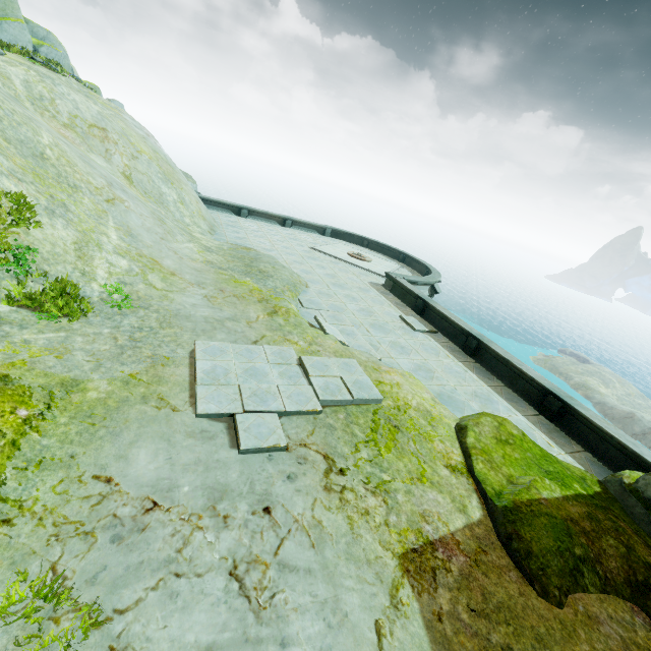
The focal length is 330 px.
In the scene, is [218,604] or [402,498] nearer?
[218,604]

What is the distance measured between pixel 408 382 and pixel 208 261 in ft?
29.2

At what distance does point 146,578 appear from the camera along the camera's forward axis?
11.8ft

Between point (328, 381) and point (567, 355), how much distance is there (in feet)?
202

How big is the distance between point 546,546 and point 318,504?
3.61 meters

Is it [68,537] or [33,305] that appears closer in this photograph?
[68,537]

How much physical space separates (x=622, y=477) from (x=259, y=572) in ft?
25.7

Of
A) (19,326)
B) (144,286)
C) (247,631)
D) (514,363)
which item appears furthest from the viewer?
(514,363)

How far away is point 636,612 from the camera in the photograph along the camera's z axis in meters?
4.78

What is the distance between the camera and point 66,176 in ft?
32.1

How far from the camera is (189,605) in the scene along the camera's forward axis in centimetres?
346

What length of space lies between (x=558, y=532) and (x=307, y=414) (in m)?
4.61

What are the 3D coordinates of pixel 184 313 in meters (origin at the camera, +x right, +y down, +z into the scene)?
(-3.74, -0.31, 8.64)

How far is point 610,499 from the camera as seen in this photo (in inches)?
265

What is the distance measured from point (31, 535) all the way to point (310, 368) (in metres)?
5.15

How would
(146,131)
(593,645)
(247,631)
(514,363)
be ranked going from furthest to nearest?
(146,131) → (514,363) → (593,645) → (247,631)

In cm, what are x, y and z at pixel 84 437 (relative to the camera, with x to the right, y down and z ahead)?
(-347, 162, 469)

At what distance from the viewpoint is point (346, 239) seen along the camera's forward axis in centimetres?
2986

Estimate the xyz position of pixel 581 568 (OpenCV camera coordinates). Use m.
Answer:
(3.95, 3.75, 5.03)

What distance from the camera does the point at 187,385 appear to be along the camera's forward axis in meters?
6.31

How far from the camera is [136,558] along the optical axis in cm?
371

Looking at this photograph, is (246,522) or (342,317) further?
(342,317)

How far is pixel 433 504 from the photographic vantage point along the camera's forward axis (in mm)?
5449
